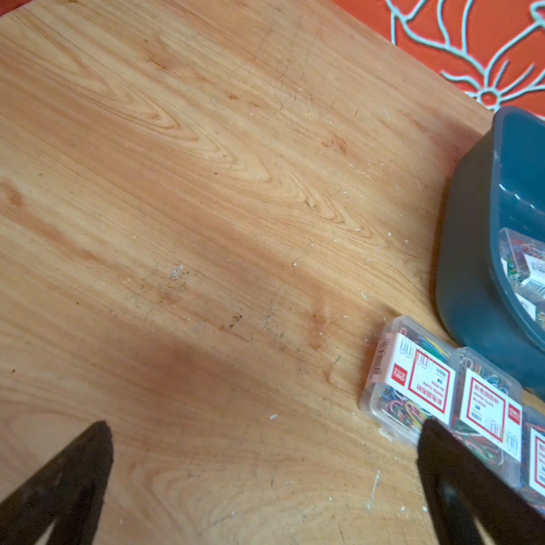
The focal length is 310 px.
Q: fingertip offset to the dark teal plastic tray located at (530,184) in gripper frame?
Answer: 11.6 inches right; 0.3 inches up; 10.9 inches forward
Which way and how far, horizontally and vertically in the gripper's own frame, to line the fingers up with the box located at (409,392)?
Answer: 3.6 inches right; 2.6 inches down
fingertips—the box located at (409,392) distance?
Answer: 5.3 inches
